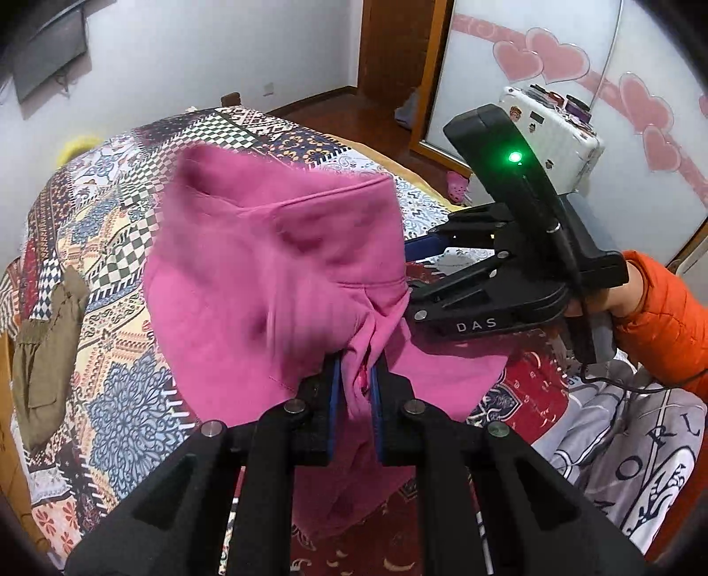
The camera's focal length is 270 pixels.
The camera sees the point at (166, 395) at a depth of 151 millimeters.
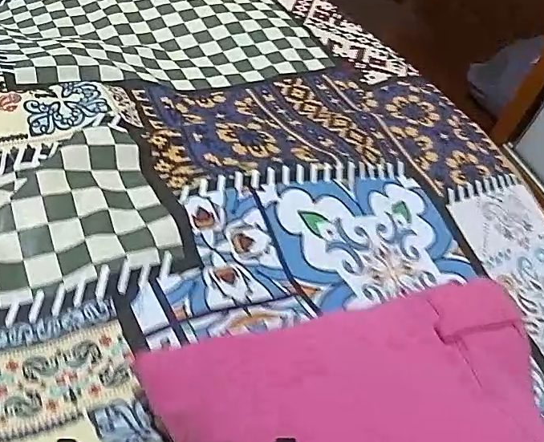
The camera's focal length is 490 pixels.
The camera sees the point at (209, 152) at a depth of 284 millimeters.
